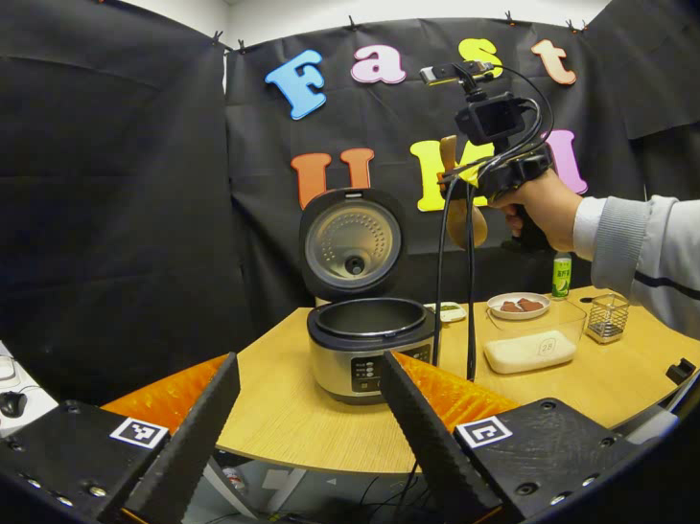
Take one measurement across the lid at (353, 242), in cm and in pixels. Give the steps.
Actual size ≈ 20.8 cm
Edges: (299, 246), (403, 240)
Apparent size = √((403 - 299)² + (246 - 240)²) = 104 px
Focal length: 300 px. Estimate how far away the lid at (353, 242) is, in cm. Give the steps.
Depth = focal length × actual size / apparent size = 300 × 20.8 / 104 = 60.0 cm
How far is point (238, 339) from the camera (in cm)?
113.4
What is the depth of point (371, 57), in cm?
110.8
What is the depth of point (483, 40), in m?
0.960
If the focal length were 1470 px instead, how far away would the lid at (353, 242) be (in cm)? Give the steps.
Depth = focal length × actual size / apparent size = 1470 × 20.8 / 104 = 294.0 cm
